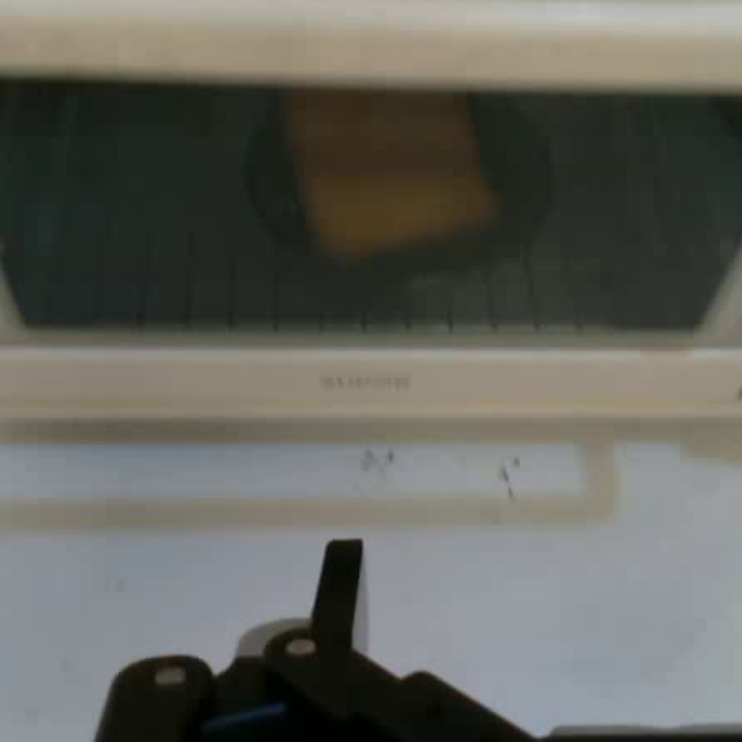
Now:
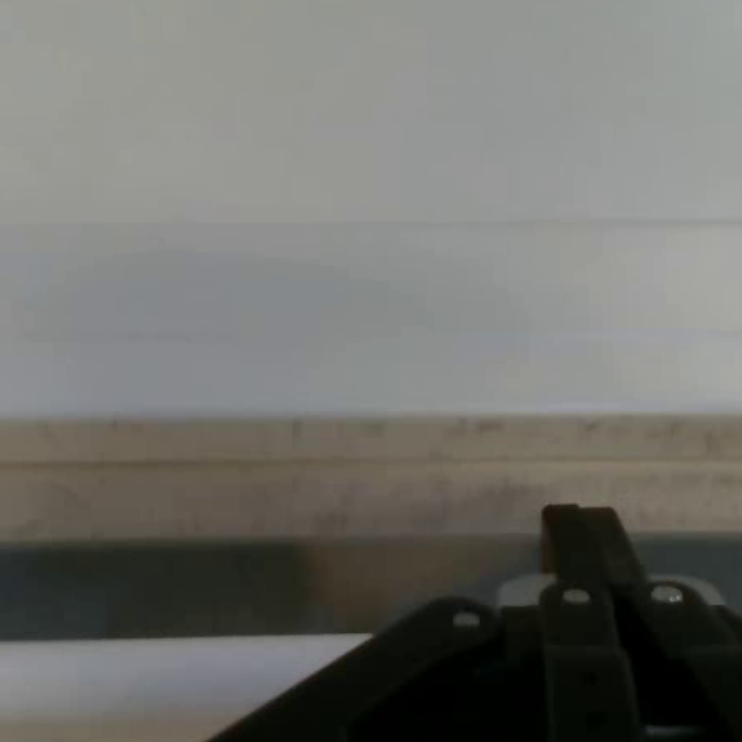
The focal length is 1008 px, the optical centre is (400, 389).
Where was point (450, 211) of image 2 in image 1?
out of view
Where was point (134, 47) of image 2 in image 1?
out of view
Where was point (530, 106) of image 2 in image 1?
out of view
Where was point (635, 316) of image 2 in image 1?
out of view
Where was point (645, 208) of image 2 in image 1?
out of view
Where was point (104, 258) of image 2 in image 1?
out of view
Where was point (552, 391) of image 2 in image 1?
out of view
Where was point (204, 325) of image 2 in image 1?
out of view
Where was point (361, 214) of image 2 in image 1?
out of view
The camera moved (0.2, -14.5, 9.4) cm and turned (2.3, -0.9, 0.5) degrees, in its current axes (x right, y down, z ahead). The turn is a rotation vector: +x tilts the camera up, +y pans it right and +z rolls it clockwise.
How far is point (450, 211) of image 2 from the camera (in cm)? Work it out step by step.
Same point in image 1: out of view, so can't triangulate
Estimated depth ≈ 25.1 cm
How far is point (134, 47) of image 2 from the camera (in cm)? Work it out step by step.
Same point in image 1: out of view, so can't triangulate
Estimated depth ≈ 28.6 cm
